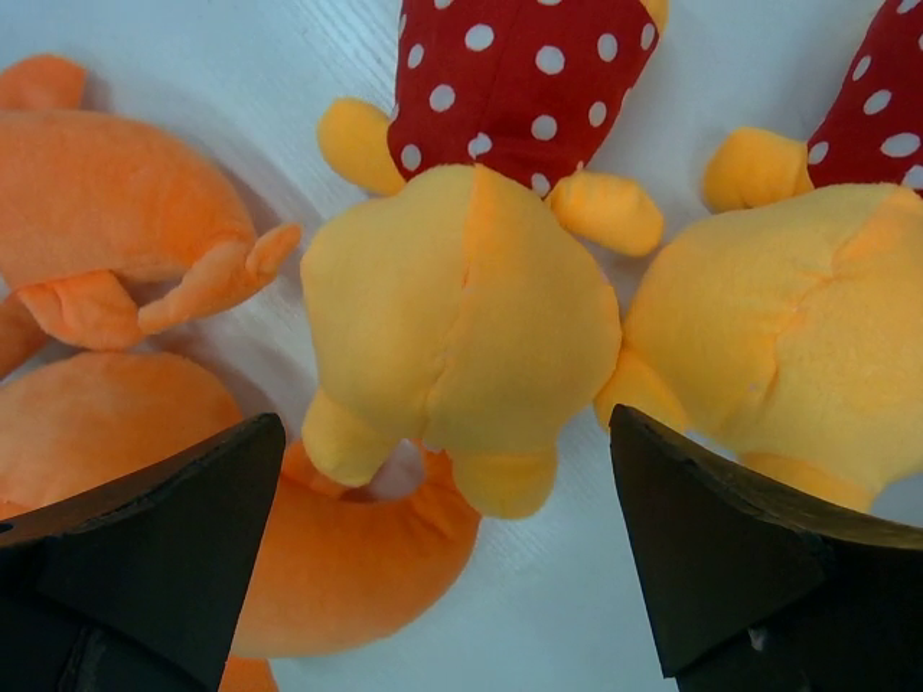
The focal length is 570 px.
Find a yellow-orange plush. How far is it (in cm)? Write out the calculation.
Pixel: (110, 205)
Opposite edges: (33, 317), (167, 134)
Span in the image = sqrt((167 - 33)^2 + (317 - 134)^2) = 227 px
Real span ≈ 8.4 cm
Distance from the camera = focal length * real span / span in the image = 570 * 8.4 / 227 = 21.1 cm
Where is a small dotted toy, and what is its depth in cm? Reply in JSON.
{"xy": [463, 313], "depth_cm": 16.1}
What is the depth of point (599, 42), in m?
0.168
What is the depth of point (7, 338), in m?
0.213
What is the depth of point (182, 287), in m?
0.201
